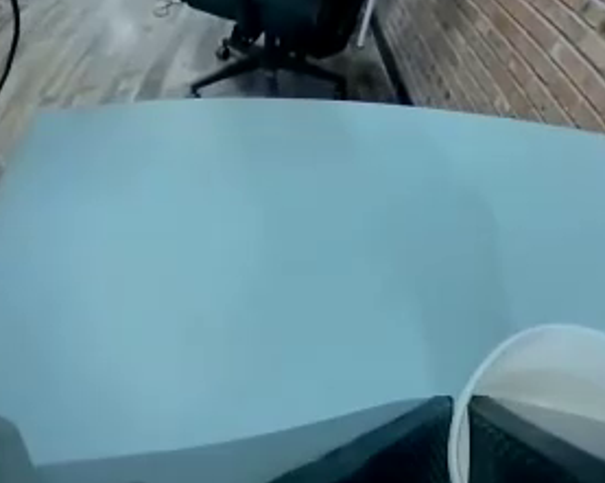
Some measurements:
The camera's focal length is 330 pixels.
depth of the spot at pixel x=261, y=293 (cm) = 21.2
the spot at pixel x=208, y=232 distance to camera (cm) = 23.4
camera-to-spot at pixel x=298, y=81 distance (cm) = 154.8
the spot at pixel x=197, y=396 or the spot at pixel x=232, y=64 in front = spot at pixel x=197, y=396
